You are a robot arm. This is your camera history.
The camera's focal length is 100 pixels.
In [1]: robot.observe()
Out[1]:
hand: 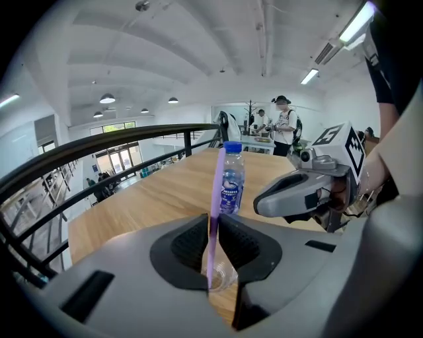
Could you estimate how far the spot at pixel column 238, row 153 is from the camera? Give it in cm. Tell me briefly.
Somewhere near 21 cm.
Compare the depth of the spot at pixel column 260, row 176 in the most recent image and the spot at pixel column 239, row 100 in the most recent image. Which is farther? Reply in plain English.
The spot at pixel column 239, row 100 in the most recent image.
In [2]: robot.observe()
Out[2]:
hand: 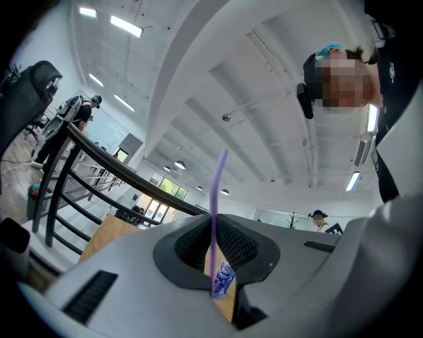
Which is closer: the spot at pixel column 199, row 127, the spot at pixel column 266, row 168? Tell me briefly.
Going with the spot at pixel column 199, row 127.
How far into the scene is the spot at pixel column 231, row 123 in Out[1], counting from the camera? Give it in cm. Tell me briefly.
Approximately 109 cm.
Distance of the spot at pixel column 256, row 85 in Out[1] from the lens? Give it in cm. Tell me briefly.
About 376 cm.
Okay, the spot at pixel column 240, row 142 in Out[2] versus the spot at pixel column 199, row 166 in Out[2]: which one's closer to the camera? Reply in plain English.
The spot at pixel column 240, row 142 in Out[2], I think.
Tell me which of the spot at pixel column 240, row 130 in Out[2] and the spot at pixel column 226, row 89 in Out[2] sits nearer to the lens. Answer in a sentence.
The spot at pixel column 226, row 89 in Out[2] is nearer.
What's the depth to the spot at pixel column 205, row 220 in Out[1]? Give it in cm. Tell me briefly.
9 cm.
